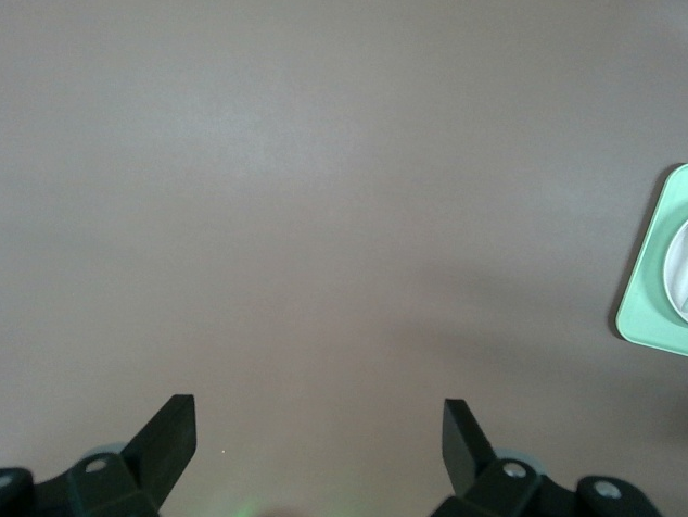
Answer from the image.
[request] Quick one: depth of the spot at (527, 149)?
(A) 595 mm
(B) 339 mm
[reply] (A)
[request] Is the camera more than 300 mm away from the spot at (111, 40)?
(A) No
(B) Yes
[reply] (B)
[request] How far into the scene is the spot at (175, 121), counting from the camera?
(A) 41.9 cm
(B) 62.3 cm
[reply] (B)
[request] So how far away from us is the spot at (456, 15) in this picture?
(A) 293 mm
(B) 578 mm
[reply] (B)
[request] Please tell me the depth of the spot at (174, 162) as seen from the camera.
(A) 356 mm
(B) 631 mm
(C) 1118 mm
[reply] (B)
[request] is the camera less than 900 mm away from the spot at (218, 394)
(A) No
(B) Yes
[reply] (B)
